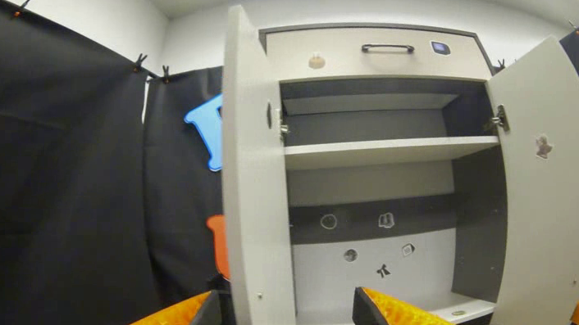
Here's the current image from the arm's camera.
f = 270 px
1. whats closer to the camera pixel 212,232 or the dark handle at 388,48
dark handle at 388,48
